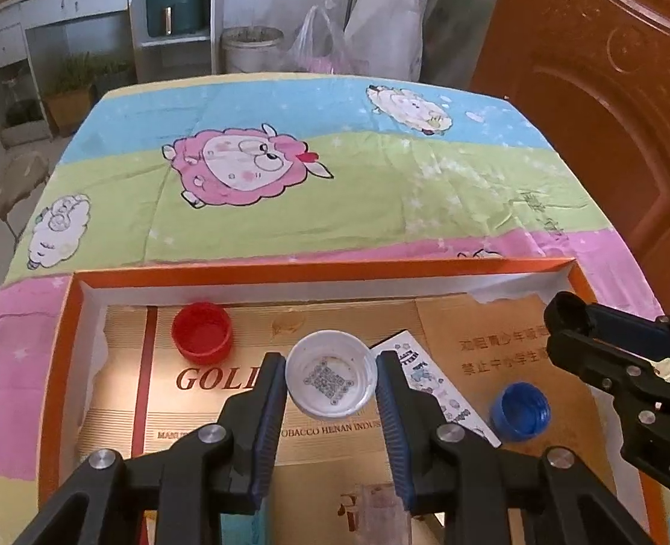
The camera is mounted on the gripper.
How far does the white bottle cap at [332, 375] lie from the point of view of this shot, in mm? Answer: 127
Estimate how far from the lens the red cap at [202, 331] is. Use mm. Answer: 180
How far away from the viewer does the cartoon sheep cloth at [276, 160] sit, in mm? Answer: 282
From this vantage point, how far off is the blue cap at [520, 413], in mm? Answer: 163
